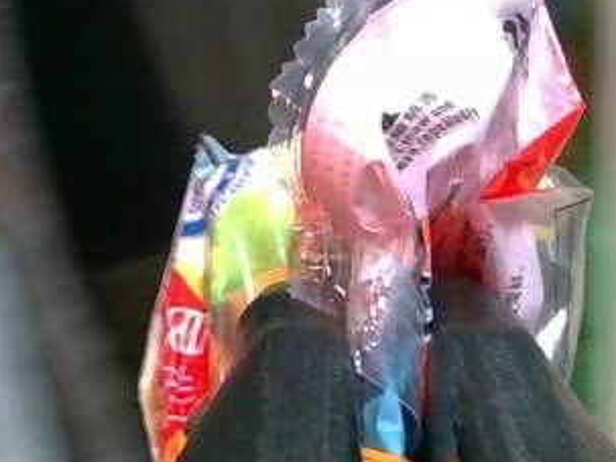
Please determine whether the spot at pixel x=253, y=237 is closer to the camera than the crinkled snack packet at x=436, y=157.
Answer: No.
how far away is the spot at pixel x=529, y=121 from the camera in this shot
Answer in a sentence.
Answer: The spot at pixel x=529, y=121 sits about 0.091 meters away.
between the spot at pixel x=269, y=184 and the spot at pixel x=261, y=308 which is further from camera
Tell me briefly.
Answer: The spot at pixel x=269, y=184, by depth.
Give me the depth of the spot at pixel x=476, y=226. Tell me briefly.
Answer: 0.089 meters from the camera.
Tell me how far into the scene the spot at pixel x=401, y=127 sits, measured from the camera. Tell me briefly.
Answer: 0.081 meters from the camera.
